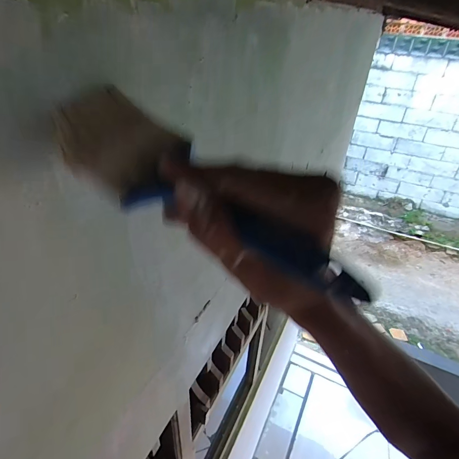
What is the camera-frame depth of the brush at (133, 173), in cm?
17.1
